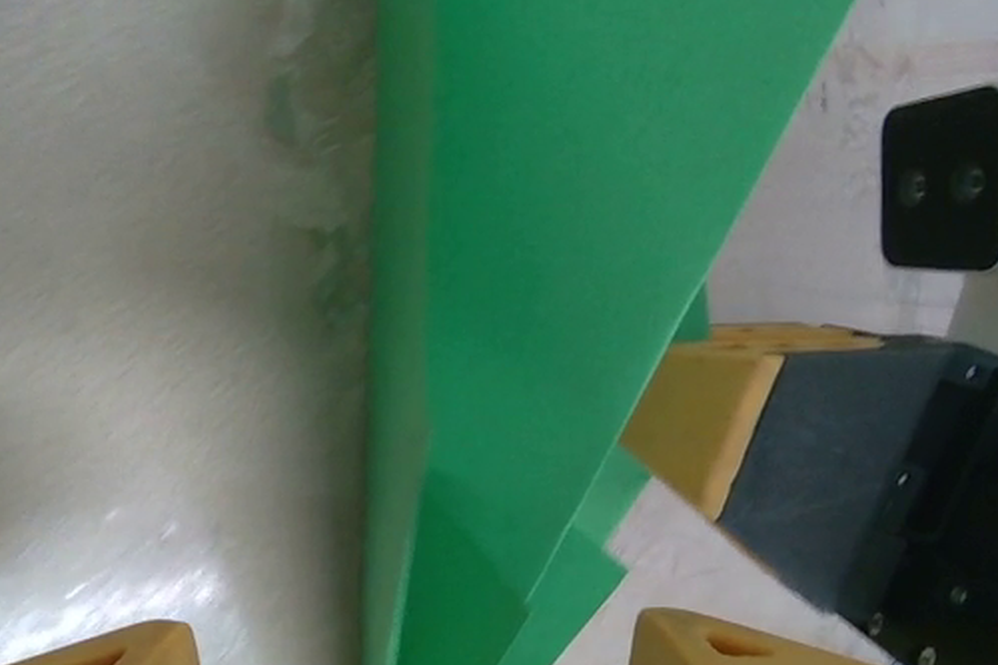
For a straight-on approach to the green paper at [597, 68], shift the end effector 28 mm right and 61 mm up.
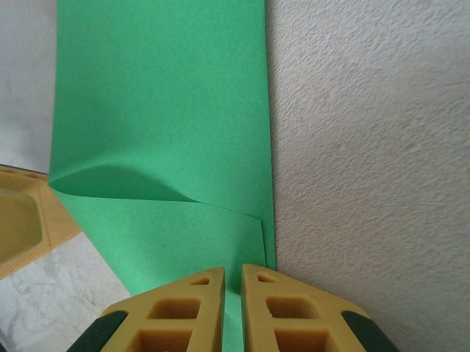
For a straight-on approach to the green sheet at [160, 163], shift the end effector 27 mm left and 30 mm up.
